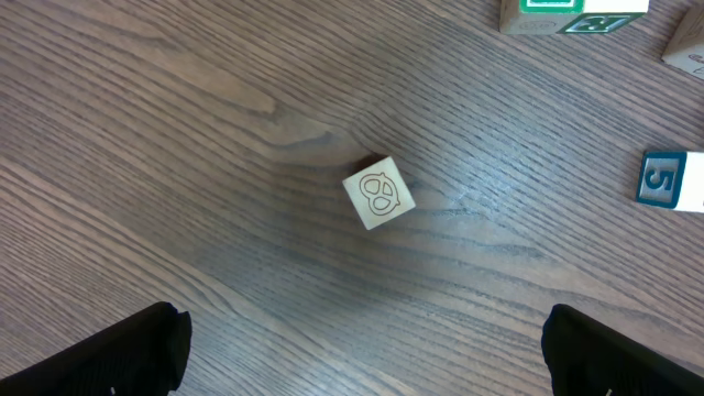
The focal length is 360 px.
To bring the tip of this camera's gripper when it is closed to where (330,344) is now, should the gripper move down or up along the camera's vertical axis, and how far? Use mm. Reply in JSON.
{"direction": "down", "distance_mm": 62}

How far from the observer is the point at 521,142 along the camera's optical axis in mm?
210

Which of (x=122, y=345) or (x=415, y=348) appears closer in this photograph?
(x=122, y=345)

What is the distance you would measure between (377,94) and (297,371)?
0.615ft

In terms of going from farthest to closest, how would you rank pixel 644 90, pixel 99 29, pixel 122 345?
pixel 99 29 → pixel 644 90 → pixel 122 345

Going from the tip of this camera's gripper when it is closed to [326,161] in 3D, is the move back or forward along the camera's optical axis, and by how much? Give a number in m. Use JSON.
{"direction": "forward", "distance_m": 0.126}

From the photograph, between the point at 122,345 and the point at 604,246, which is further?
the point at 604,246

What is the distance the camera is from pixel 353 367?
23.5cm

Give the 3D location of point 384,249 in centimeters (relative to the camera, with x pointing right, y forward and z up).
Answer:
(1.9, 22.4, -3.1)

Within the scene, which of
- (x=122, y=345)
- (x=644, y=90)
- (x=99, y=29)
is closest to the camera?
(x=122, y=345)

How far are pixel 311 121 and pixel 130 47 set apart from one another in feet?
0.413

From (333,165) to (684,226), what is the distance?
210 mm

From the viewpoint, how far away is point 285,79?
8.60 inches

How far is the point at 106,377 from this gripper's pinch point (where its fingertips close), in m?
0.054

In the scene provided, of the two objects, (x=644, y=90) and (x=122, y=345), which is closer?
(x=122, y=345)

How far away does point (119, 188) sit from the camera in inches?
9.26

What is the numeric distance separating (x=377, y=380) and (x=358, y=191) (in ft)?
0.429

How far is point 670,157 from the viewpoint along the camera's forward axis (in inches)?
7.23

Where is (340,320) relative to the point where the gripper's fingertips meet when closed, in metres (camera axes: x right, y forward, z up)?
(-0.007, 0.137, -0.045)

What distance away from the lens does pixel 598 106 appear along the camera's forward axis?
0.204 meters

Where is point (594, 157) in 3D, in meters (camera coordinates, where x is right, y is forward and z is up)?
(0.141, 0.208, 0.024)

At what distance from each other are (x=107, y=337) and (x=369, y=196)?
136 mm

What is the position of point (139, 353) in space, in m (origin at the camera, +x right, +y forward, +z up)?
(-0.046, 0.077, -0.033)

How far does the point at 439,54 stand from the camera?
0.209 meters

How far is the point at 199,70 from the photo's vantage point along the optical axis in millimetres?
222

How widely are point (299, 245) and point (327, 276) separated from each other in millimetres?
26

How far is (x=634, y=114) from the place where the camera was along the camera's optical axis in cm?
20.3
